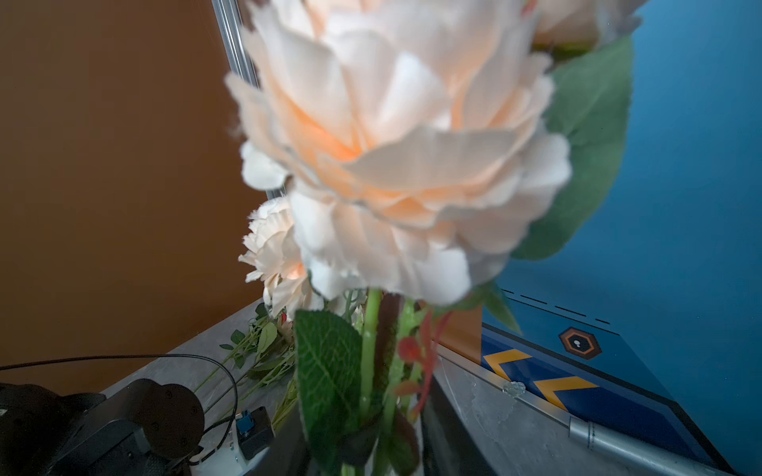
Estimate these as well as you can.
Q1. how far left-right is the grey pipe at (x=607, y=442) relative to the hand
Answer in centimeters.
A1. That's 30.0 centimeters right.

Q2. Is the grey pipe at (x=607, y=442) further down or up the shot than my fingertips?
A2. In the shot, the grey pipe at (x=607, y=442) appears further down.

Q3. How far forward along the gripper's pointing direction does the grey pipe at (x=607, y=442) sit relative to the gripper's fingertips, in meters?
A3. 0.135 meters forward.

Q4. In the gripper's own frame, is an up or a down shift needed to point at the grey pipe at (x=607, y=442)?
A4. The gripper should go down.

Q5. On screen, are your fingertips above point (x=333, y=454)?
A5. Yes.

